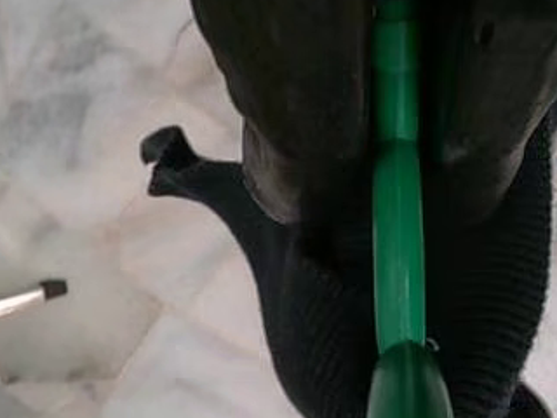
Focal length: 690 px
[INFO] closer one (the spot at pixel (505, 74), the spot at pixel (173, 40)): spot at pixel (505, 74)
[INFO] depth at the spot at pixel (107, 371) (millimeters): 1001
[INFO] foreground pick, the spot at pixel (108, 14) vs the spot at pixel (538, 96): spot at pixel (538, 96)
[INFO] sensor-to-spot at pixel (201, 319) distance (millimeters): 937
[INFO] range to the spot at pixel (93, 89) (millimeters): 883
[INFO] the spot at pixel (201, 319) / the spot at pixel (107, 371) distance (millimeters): 176
